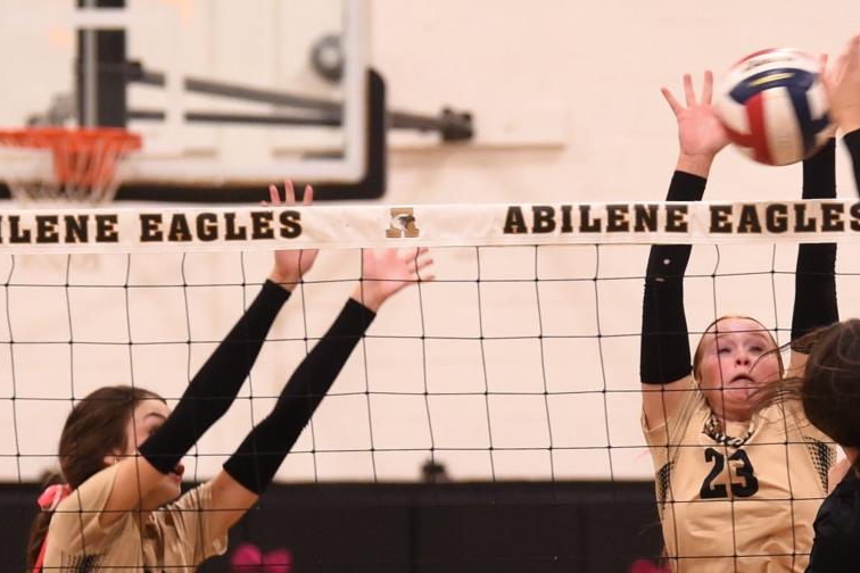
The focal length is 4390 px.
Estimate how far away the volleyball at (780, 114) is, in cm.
1022.7
